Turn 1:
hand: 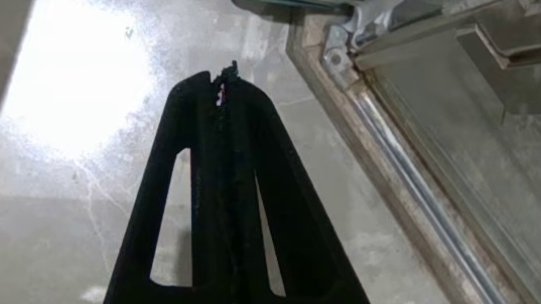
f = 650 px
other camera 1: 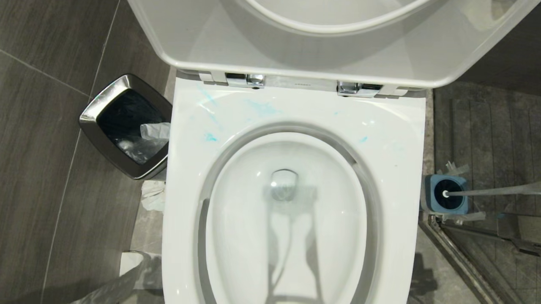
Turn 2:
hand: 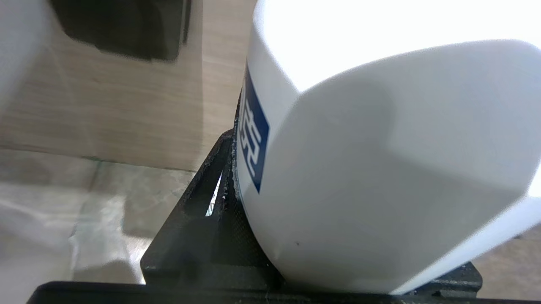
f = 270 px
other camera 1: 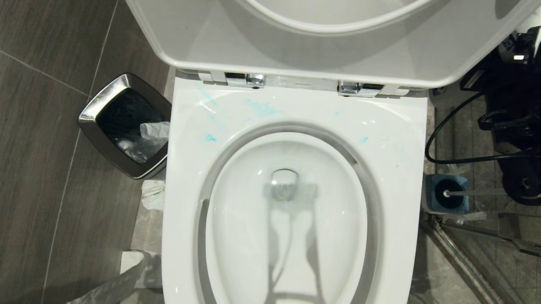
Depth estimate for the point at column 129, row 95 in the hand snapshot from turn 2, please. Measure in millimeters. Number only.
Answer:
375
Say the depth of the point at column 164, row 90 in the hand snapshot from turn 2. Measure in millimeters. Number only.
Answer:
367
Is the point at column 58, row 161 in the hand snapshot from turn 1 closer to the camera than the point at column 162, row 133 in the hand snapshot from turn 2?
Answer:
No.
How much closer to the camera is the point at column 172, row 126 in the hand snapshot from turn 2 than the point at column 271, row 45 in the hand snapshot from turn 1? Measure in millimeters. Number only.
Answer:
151
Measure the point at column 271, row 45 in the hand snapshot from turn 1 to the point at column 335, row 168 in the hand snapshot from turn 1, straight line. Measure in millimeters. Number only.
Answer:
124
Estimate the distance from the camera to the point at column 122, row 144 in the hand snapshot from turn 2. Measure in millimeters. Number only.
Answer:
479
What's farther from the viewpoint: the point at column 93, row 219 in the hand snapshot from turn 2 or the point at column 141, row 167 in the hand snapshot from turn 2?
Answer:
point at column 141, row 167 in the hand snapshot from turn 2
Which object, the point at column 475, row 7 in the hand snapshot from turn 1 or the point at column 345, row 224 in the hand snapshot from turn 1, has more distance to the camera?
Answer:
point at column 345, row 224 in the hand snapshot from turn 1
